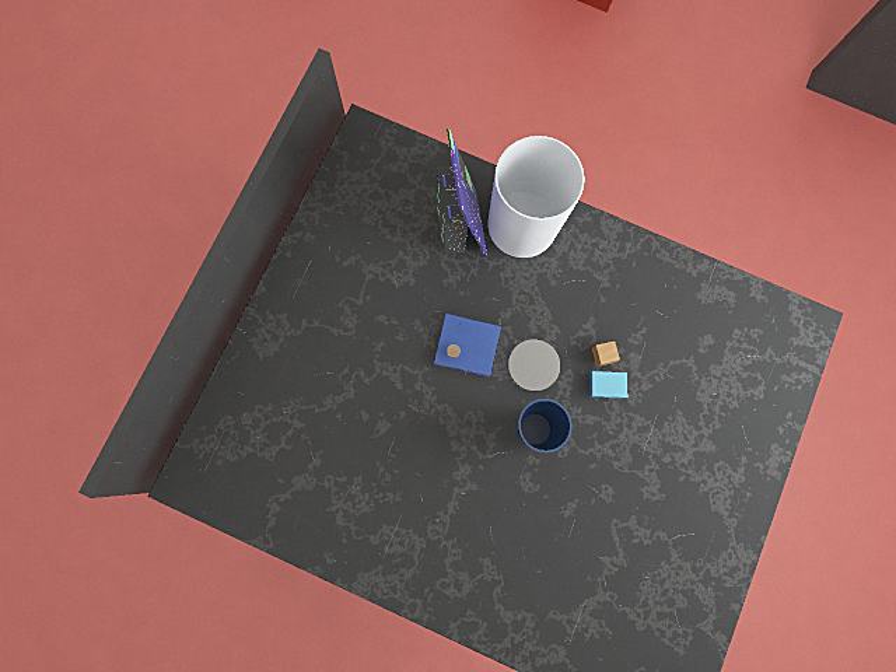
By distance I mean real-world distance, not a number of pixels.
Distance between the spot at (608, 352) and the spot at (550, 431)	16.0cm
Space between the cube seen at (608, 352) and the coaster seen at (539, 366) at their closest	5.9cm
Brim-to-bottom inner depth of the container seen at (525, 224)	19.0cm
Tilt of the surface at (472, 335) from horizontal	0°
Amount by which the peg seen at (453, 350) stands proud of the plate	0.9cm
